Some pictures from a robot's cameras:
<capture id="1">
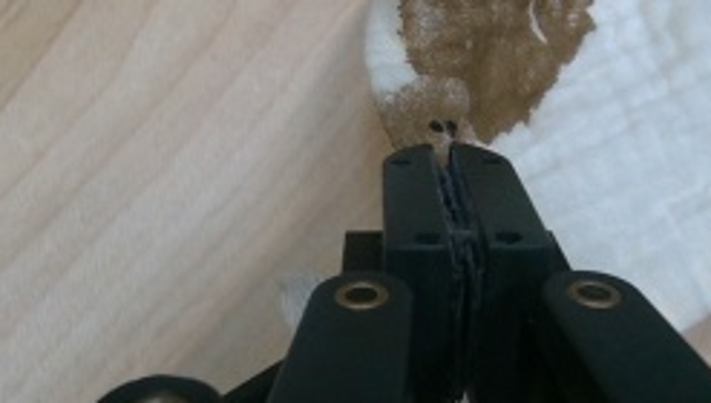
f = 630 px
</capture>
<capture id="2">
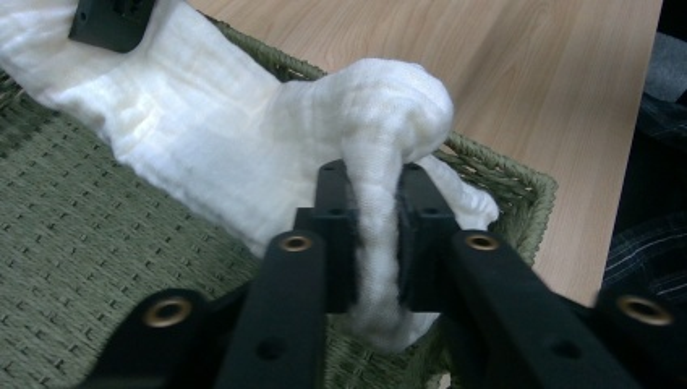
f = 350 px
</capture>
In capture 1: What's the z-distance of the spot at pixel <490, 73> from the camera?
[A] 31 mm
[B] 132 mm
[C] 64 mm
B

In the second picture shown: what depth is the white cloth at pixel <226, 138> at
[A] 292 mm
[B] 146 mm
B

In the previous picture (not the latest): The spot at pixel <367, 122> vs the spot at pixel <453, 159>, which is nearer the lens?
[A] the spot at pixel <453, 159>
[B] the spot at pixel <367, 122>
A

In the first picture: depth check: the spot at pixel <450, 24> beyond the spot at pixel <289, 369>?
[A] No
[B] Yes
B

